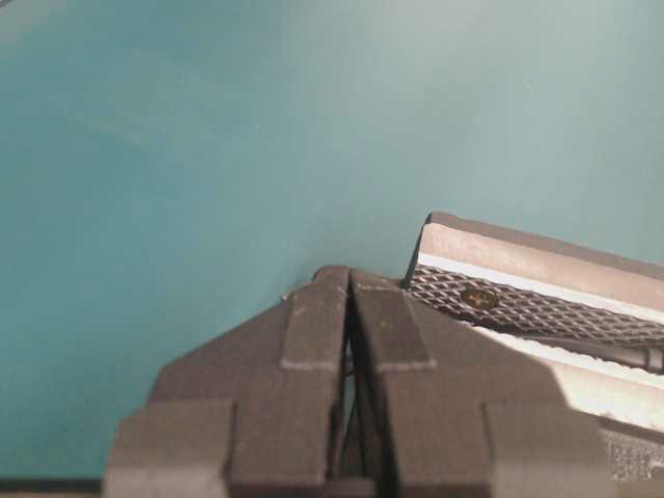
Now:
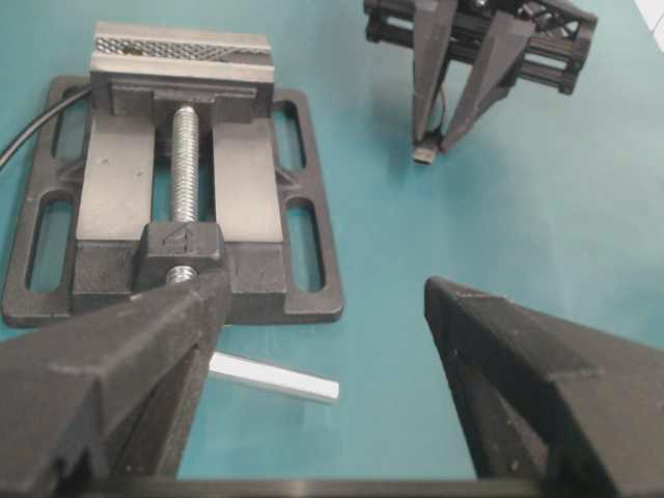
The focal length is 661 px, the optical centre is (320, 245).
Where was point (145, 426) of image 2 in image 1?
on the gripper
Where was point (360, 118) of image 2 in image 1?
out of view
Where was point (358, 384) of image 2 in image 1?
out of view
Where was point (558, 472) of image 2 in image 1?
on the gripper
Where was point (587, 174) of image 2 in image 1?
out of view
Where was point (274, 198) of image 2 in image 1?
out of view
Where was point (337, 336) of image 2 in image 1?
out of view
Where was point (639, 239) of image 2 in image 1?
out of view
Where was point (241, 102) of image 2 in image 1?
out of view
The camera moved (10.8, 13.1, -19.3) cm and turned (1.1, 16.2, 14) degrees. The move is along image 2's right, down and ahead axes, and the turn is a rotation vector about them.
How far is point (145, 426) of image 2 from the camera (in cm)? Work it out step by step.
Same point in image 1: it moves with the camera, so can't triangulate
Depth ≈ 12.7 cm
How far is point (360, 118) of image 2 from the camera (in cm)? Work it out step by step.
Same point in image 1: out of view, so can't triangulate
Depth ≈ 47.0 cm
